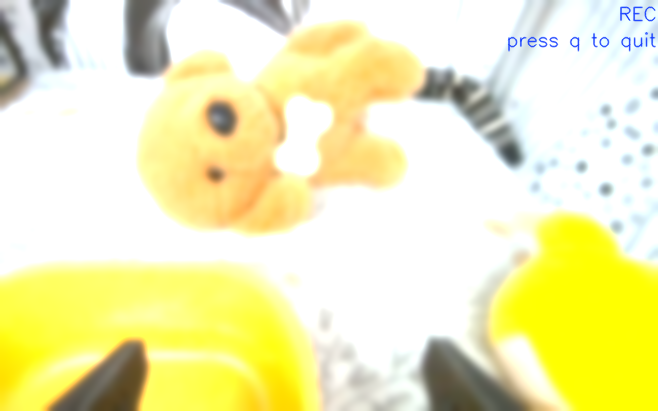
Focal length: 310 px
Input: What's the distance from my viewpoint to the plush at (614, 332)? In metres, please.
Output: 0.157 m
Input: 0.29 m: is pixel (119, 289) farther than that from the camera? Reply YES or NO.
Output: NO
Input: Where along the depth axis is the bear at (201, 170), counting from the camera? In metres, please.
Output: 0.191 m
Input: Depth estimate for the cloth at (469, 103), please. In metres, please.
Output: 0.458 m
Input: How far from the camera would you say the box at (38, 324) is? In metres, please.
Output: 0.139 m
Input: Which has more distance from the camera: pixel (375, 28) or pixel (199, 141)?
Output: pixel (375, 28)
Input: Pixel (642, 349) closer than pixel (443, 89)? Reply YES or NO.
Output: YES
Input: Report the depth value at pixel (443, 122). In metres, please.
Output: 0.427 m
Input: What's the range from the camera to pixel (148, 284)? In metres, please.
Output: 0.143 m
